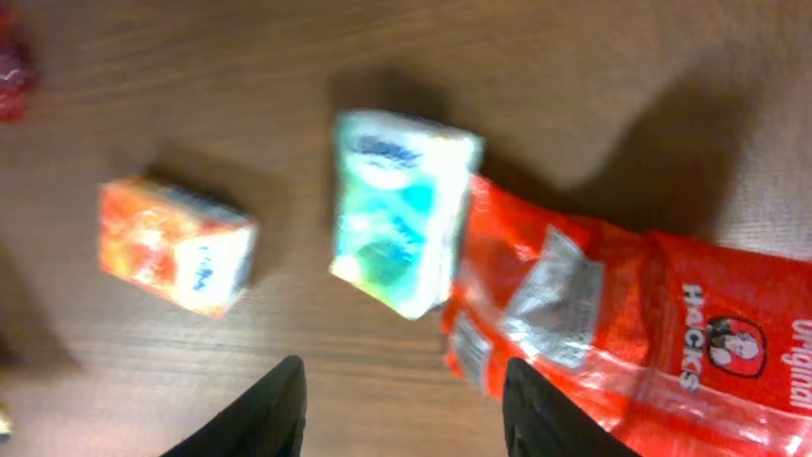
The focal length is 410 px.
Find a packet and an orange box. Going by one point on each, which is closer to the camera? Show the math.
Packet: pixel (385, 236), depth ≈ 16.5 cm
Orange box: pixel (175, 240), depth ≈ 20.5 cm
Compare the depths: 16.5 < 20.5
Closer: packet
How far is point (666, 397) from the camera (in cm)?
13.9
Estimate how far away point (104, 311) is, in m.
0.282
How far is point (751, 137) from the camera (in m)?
0.159
